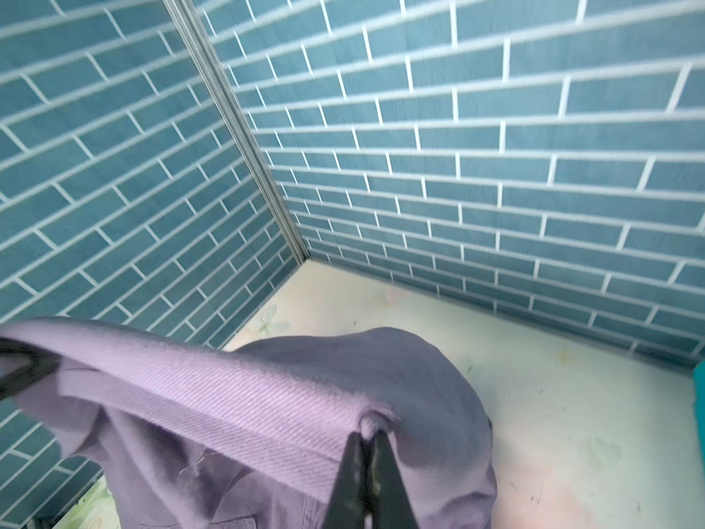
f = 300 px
Input: Between pixel 554,273 and pixel 347,475, what's closest to the camera? Answer in a sentence.
Output: Of the two, pixel 554,273 and pixel 347,475, the one nearest the camera is pixel 347,475.
Input: Is pixel 67,193 farther from the camera than pixel 544,208, or is it the other way around? Answer in a sentence.
Output: In terms of distance to the camera, between pixel 67,193 and pixel 544,208 the larger belongs to pixel 67,193.
Input: From the camera, how far is pixel 577,460? Answer in a sentence.
Output: The distance from the camera to pixel 577,460 is 0.387 meters.
Input: From pixel 297,50, how far is pixel 67,193? Answer in a sentence.
Output: The direct distance between pixel 297,50 and pixel 67,193 works out to 0.431 meters.
